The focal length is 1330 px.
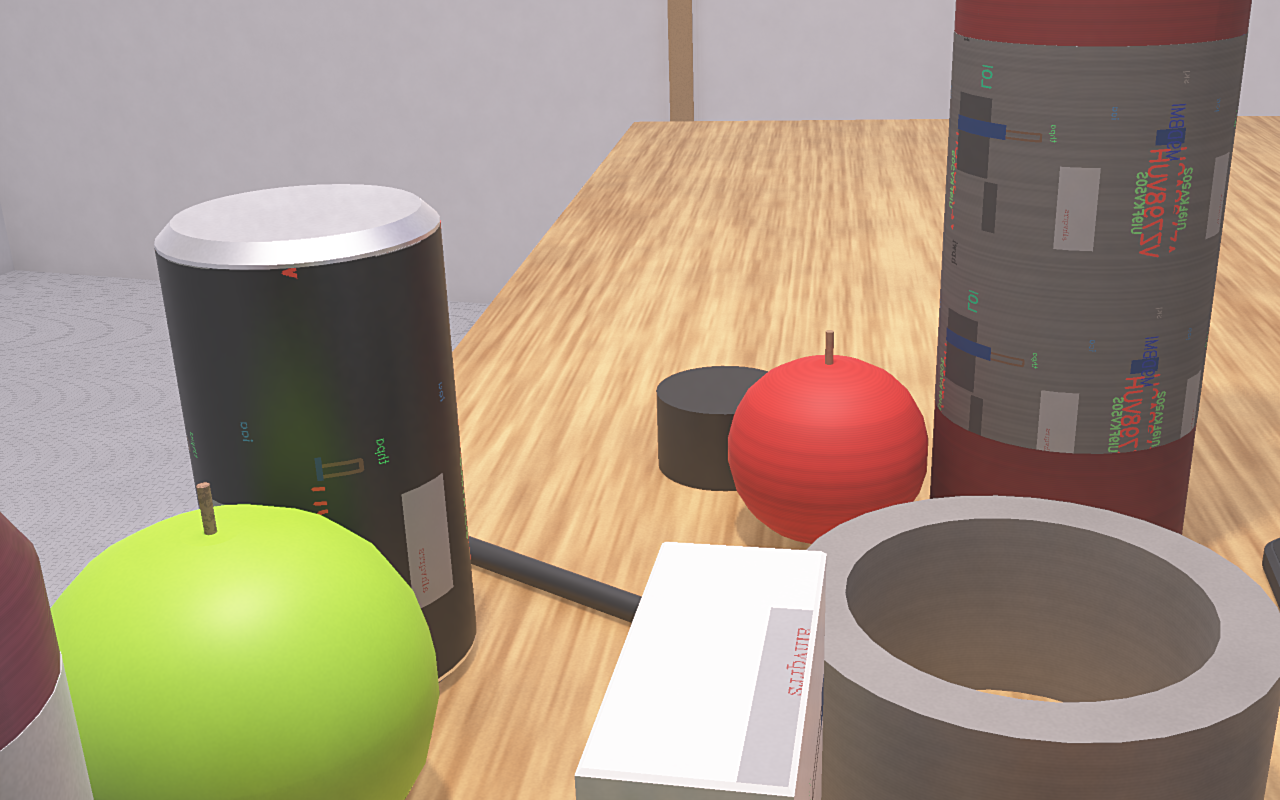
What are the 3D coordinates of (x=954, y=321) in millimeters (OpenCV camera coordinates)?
(91, -23, 384)

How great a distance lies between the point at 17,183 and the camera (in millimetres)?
3325

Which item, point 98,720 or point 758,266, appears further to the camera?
point 758,266

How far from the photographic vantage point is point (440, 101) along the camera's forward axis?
2.879m

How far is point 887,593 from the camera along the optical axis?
1.032 feet

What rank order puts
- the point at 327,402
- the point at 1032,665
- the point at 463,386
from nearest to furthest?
the point at 327,402 → the point at 1032,665 → the point at 463,386

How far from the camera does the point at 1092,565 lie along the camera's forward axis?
0.312m

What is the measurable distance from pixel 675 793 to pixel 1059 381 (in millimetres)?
225

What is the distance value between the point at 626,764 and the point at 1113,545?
0.561 ft

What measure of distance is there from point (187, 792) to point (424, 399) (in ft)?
0.358

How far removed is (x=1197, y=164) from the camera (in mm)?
344

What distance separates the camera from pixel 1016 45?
0.341 m

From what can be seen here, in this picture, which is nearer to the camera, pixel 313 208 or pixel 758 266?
pixel 313 208

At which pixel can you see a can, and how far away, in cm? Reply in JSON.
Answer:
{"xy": [327, 374], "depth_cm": 29.6}

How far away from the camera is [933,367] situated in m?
0.550

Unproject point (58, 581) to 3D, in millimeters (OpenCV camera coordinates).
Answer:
(-814, 254, 1861)

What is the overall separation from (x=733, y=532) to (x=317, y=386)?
0.165 metres

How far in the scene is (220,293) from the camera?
28.9 cm
